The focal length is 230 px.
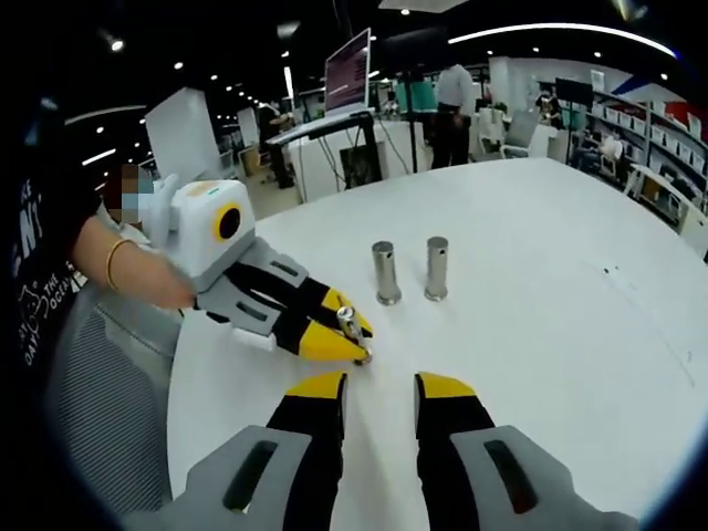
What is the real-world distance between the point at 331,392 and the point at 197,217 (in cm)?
12.5

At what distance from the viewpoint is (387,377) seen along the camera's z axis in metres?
0.177

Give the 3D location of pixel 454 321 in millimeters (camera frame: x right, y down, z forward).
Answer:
(81, 49, 209)

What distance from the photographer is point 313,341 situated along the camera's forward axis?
0.496ft

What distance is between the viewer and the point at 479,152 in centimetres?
198.7

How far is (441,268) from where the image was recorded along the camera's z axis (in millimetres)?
210

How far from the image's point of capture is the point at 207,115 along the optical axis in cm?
269.2

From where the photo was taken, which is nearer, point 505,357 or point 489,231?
point 505,357

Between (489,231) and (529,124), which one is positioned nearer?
(489,231)

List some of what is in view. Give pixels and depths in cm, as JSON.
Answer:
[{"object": "upright metal pin", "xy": [351, 325], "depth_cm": 15.5}]

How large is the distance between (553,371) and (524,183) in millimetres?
489

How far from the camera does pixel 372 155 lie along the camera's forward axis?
29.23 inches

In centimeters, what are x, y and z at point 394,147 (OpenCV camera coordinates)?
(21.3, -102.8, 177.5)

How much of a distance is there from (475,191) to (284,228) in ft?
1.278

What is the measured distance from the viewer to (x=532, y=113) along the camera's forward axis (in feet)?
4.306

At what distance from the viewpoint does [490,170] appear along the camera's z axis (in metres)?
0.534

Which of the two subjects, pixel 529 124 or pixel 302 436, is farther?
pixel 529 124

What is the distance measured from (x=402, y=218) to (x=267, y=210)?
2688 mm
